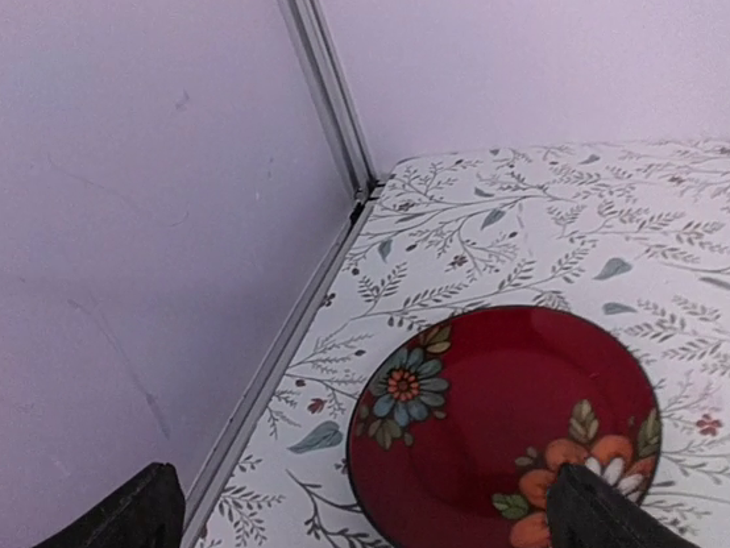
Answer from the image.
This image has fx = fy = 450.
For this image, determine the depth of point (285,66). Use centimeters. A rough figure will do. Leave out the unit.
41
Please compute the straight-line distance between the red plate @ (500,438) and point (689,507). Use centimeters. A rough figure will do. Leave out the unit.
10
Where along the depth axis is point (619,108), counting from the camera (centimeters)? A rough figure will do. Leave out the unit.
39
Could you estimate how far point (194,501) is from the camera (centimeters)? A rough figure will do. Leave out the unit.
26
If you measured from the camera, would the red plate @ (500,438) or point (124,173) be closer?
red plate @ (500,438)
